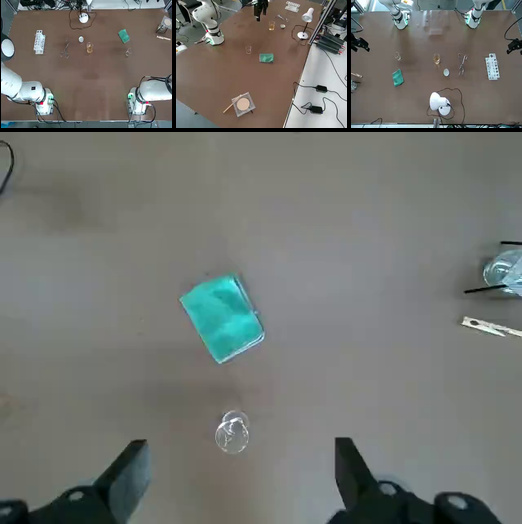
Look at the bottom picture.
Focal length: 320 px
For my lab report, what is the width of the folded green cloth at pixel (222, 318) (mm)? 116 millimeters
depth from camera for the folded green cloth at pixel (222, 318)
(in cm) 59.9 centimeters
